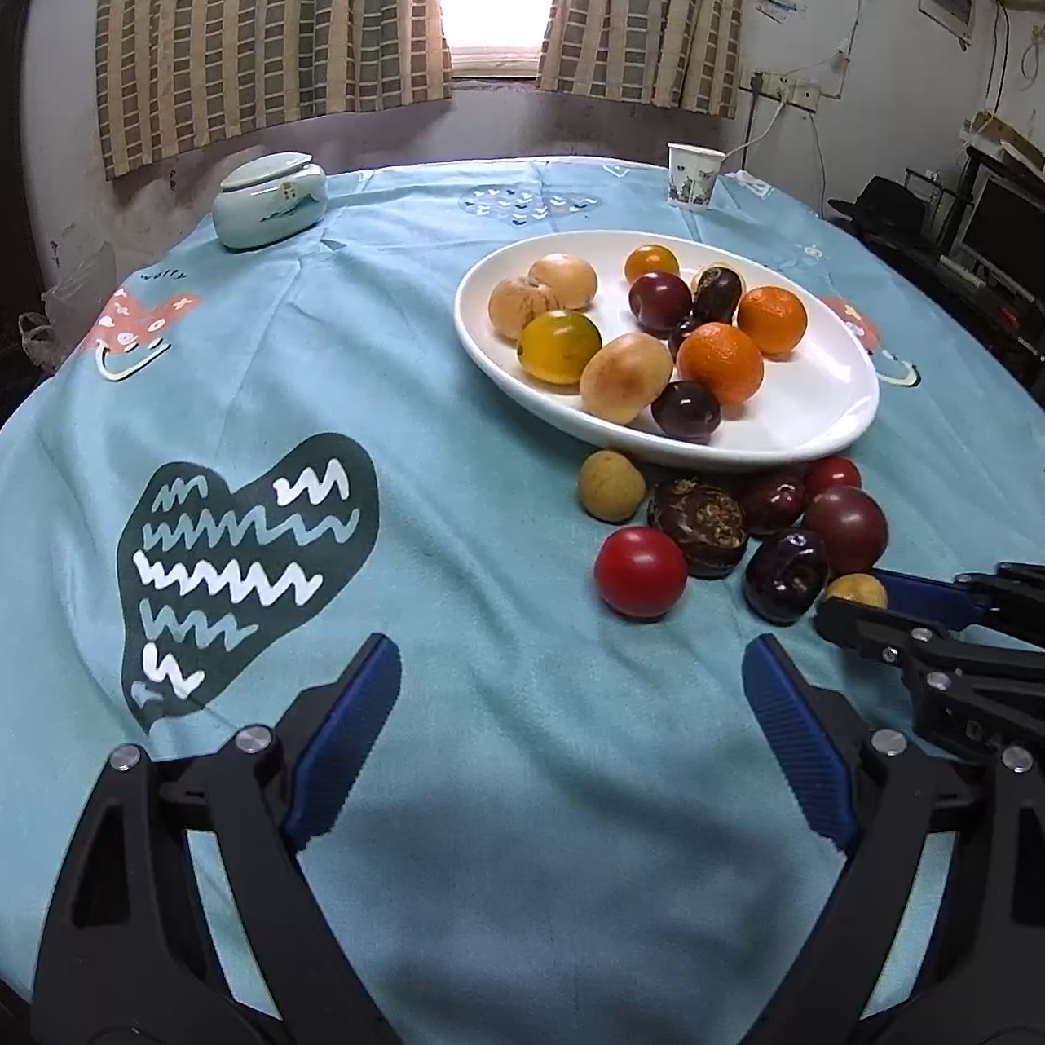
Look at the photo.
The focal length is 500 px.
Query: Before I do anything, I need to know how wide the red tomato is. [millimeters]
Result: 33 millimeters
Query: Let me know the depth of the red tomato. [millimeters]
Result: 166 millimeters
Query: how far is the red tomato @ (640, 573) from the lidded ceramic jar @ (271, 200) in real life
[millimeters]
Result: 506 millimeters
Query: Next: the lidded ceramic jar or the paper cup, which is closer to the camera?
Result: The lidded ceramic jar
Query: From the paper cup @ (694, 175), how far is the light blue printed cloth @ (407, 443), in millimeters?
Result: 518 millimeters
